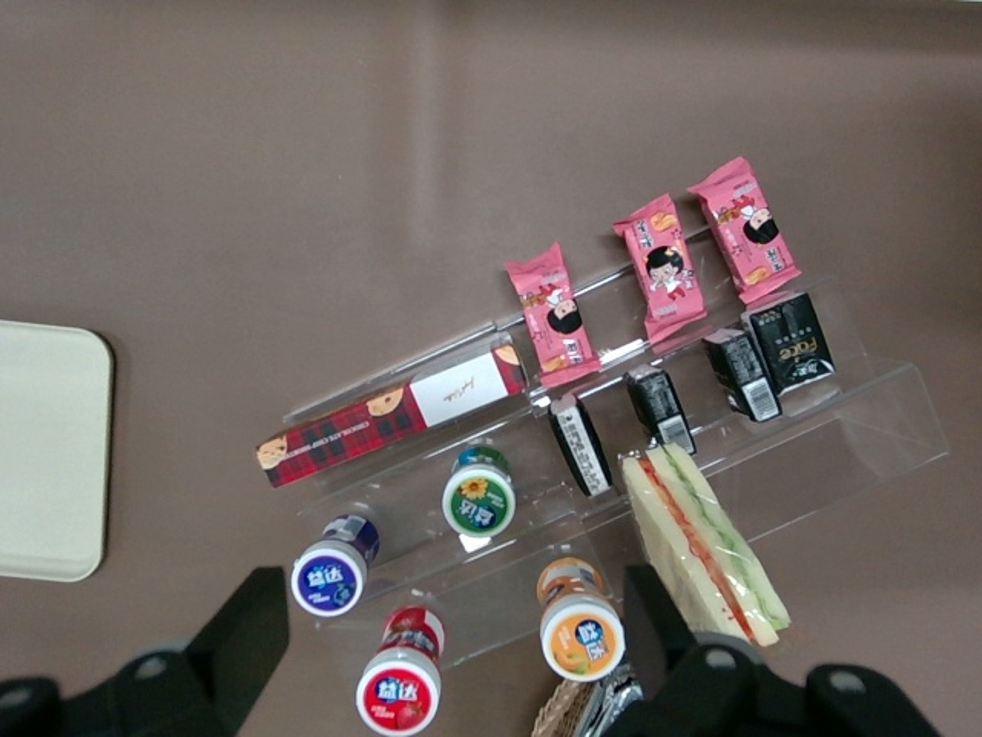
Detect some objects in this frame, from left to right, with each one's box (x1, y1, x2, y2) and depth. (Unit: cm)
- white tray: [0, 321, 114, 582], 60.4 cm
- red plaid cookie box: [256, 344, 528, 487], 49.7 cm
- clear plastic display rack: [285, 232, 948, 686], 60.2 cm
- pink snack packet: [505, 243, 600, 388], 53.1 cm
- small black box: [549, 393, 612, 496], 46.5 cm
- pink snack packet: [614, 193, 706, 345], 52.8 cm
- sandwich: [621, 444, 790, 646], 38.8 cm
- small black box: [624, 365, 697, 454], 46.0 cm
- pink snack packet: [689, 157, 801, 304], 52.6 cm
- small black box: [703, 329, 783, 422], 45.9 cm
- small black box: [743, 292, 835, 395], 48.0 cm

